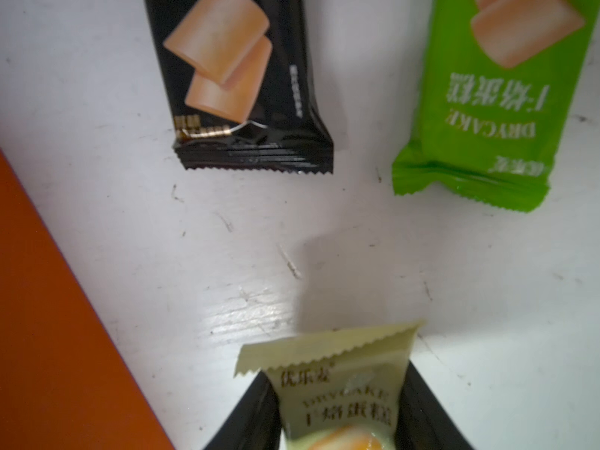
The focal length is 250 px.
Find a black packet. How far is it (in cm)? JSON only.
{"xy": [281, 139], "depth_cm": 8.0}
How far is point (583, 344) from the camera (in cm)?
10.6
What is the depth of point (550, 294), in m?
0.10
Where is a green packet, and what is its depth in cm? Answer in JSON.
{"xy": [506, 49], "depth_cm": 7.1}
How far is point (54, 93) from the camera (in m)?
0.09
